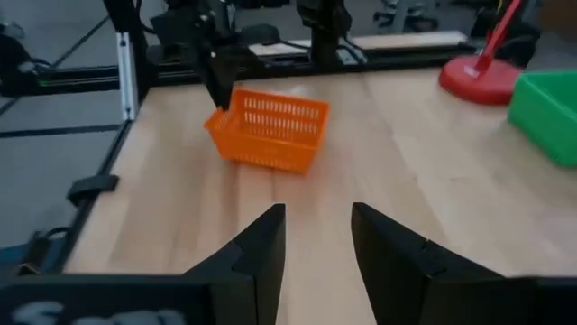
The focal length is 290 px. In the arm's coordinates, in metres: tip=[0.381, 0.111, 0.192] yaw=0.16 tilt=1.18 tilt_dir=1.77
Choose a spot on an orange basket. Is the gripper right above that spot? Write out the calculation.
Orange basket: pixel (255, 125)
Going straight down, the gripper lands: below the image
Error right in the image ≈ -0.080 m
Error up in the image ≈ 0.302 m
Image right, in the arm's axes = (cos(yaw), sin(yaw)) = (cos(0.16), sin(0.16)) = (0.987, 0.159)
Image up, in the arm's axes = (-sin(yaw), cos(yaw)) = (-0.159, 0.987)
Move = error right · image right + error up · image up = -0.080 · (0.987, 0.159) + 0.302 · (-0.159, 0.987) = (-0.127, 0.285) m
Target = tip + move = (0.381, 0.111) + (-0.127, 0.285) = (0.254, 0.396) m
Distance to move = √((-0.127)² + 0.285²) = 0.312 m
Lined up (within 0.02 m)? 0.312 ≥ 0.02, so no
